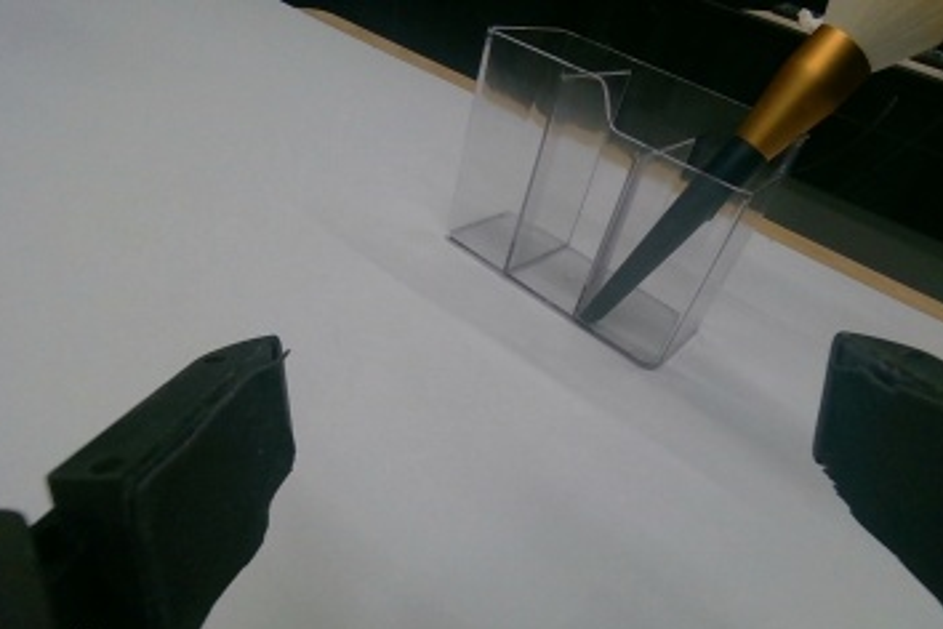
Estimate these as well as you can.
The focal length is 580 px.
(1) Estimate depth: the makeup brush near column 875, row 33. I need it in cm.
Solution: 20.0
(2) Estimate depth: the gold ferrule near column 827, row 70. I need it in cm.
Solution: 20.8
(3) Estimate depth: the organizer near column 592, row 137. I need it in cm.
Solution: 22.7
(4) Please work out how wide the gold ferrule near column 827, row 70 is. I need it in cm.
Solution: 2.5
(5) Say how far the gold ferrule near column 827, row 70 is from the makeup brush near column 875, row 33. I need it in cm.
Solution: 1.7
